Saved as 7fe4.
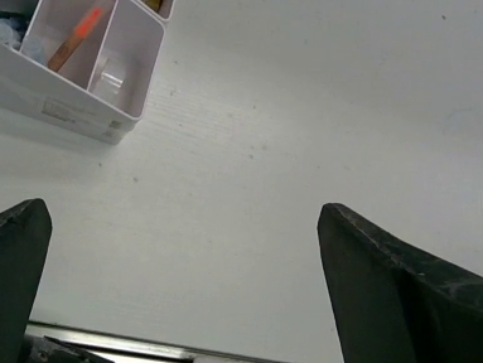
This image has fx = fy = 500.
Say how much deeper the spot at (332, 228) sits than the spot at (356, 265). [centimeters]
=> around 2.1 centimeters
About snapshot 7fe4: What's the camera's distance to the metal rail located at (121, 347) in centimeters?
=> around 41.1 centimeters
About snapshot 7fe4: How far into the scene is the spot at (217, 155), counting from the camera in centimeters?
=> around 49.2 centimeters
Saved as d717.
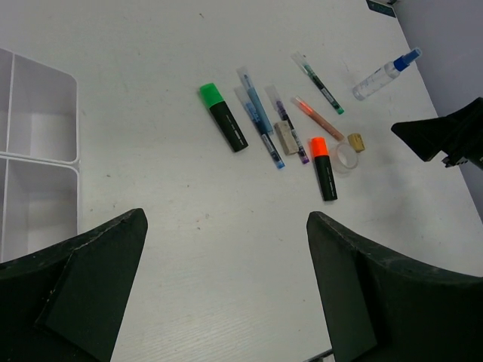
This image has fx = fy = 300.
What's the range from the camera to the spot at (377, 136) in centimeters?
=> around 58.5 centimeters
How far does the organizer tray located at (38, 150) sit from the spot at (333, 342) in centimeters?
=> around 33.5 centimeters
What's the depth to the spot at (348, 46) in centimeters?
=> around 63.7 centimeters
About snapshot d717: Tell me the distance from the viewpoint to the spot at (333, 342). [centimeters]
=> around 11.1 centimeters
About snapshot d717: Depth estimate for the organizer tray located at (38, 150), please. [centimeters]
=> around 31.4 centimeters
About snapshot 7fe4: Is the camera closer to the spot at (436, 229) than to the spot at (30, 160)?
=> nope
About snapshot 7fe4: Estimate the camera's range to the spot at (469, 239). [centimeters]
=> around 62.1 centimeters
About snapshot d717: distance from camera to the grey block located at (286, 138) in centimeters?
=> around 46.4 centimeters
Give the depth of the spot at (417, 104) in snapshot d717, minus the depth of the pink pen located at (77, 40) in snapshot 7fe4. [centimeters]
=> 30.3 centimeters
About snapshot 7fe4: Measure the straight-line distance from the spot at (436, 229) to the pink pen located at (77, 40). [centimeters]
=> around 45.2 centimeters
